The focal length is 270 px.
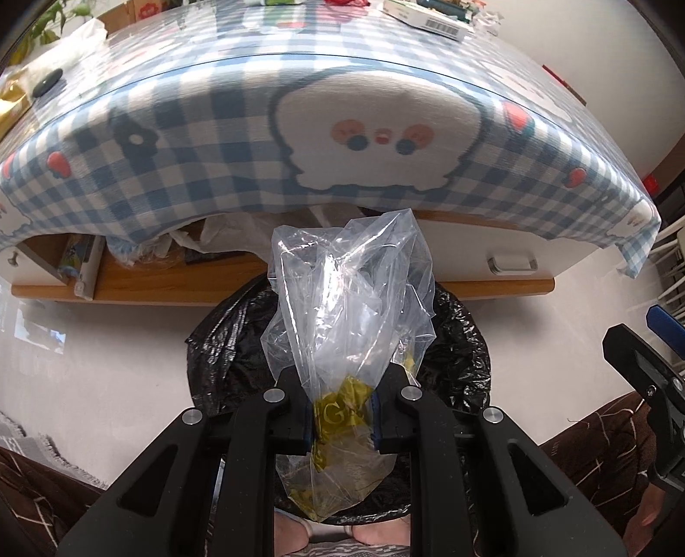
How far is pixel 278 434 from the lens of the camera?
0.209 ft

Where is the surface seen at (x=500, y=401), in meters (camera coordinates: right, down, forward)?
(0.363, 0.279, 0.486)

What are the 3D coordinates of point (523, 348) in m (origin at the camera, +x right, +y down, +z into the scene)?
(0.458, 0.176, 0.545)

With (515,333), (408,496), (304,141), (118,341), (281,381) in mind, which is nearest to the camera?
(281,381)

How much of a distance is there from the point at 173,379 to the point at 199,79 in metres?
0.52

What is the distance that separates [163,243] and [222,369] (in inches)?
9.28

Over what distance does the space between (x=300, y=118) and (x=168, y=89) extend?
64 millimetres

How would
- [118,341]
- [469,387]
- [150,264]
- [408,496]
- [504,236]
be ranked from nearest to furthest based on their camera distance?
[408,496]
[469,387]
[504,236]
[150,264]
[118,341]

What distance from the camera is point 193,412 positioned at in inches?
2.50

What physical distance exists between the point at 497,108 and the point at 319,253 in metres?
0.12

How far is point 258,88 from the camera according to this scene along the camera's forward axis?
8.6 cm

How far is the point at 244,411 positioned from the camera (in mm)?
66

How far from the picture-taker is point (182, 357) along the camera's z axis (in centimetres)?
43.8

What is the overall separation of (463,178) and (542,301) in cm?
70.2

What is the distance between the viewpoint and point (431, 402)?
0.07m

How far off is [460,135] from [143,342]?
607 mm

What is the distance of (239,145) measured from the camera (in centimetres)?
11.0

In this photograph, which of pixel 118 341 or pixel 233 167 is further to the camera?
pixel 118 341

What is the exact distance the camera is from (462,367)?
25.9 cm

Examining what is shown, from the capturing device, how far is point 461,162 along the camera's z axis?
12.8cm

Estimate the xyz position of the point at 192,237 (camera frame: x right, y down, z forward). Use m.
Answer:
(-0.197, -0.055, 0.309)

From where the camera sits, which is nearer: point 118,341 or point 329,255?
point 329,255

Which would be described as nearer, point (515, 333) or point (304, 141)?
point (304, 141)
